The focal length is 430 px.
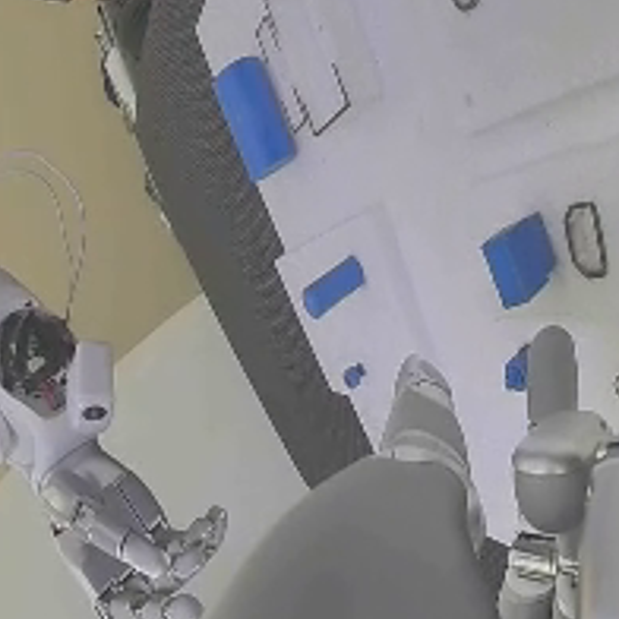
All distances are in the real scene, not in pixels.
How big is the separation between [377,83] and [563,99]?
9.6 centimetres

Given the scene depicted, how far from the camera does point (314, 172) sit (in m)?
0.290

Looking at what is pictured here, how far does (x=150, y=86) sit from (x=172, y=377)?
94.9 cm

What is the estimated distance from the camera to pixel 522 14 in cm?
12.5

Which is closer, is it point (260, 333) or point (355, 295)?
point (355, 295)

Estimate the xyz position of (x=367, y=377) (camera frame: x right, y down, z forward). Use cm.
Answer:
(4.4, 4.1, 32.5)

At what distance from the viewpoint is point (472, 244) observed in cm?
19.1

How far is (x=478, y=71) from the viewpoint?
0.149 metres

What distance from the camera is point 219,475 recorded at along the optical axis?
4.673 feet

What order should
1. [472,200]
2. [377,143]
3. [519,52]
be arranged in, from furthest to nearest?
[377,143] → [472,200] → [519,52]

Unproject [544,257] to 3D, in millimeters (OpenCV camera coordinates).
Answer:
(85, -20, 146)

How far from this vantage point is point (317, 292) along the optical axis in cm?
24.6

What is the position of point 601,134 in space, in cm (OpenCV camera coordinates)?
(8.9, -5.3, 11.9)

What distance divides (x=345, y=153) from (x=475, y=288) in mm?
101

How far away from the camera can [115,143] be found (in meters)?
1.596

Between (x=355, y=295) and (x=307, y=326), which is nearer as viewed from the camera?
(x=355, y=295)

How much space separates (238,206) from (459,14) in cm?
33.4

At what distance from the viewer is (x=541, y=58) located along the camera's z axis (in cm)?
12.5

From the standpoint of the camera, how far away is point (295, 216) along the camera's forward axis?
0.337 meters

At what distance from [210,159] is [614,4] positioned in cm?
42.1

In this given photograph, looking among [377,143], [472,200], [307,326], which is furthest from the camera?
[307,326]

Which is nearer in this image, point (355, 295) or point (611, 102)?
point (611, 102)
